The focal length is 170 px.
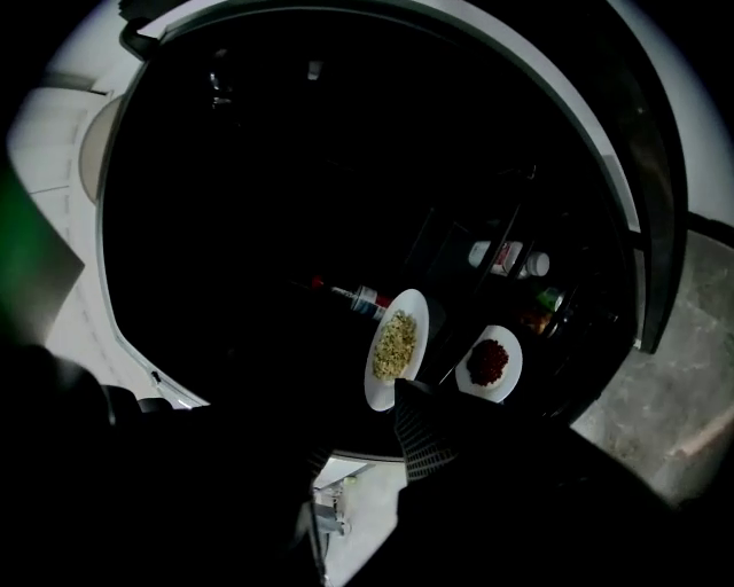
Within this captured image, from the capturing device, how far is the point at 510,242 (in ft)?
0.845

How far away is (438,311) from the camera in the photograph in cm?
16.3

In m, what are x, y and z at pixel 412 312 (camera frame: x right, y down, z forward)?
(0.051, 0.022, 0.199)

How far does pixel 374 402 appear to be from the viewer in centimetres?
18.4

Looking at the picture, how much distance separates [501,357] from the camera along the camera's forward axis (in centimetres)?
25.1

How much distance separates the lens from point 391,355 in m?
0.188

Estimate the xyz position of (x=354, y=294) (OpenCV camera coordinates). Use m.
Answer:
(-0.028, 0.000, 0.359)

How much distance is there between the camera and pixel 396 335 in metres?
0.202

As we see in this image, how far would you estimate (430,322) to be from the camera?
158 millimetres

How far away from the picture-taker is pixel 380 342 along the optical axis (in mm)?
237

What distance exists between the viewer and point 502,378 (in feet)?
0.768
